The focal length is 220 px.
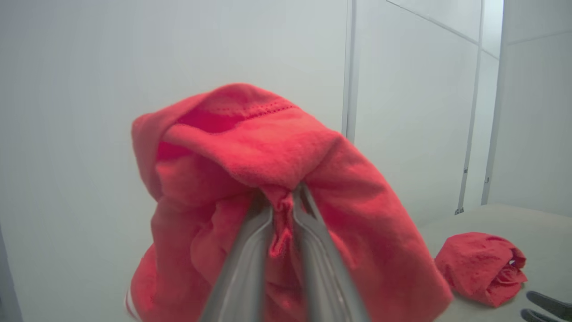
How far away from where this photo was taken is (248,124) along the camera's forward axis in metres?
0.089

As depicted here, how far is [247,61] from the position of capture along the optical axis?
1.867 ft

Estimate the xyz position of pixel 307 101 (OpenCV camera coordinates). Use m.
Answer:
(0.072, -0.168, 0.677)

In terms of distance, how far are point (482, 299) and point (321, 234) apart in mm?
522

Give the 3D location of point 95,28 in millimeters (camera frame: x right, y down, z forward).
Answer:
(-370, -250, 408)

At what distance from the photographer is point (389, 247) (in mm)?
89

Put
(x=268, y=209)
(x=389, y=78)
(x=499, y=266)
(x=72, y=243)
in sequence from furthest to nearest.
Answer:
(x=389, y=78) > (x=72, y=243) > (x=499, y=266) > (x=268, y=209)

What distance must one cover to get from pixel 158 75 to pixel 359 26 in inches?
24.26

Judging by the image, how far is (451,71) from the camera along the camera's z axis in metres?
0.970

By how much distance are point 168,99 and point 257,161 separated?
51.6cm

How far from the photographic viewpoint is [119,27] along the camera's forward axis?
0.426 meters

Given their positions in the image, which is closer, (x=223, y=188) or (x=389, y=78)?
(x=223, y=188)

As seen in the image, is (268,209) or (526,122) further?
(526,122)

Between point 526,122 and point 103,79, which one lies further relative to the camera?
point 526,122

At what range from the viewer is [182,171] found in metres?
0.084

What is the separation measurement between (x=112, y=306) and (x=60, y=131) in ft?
1.435

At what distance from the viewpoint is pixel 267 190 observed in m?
0.076

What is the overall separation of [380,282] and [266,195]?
65 mm

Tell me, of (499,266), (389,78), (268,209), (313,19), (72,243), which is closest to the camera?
(268,209)

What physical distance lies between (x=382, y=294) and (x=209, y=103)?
0.109 metres

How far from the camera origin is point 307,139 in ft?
0.275

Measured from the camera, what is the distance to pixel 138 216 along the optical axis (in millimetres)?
519

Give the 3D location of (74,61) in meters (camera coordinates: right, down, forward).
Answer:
(-0.407, -0.182, 0.404)
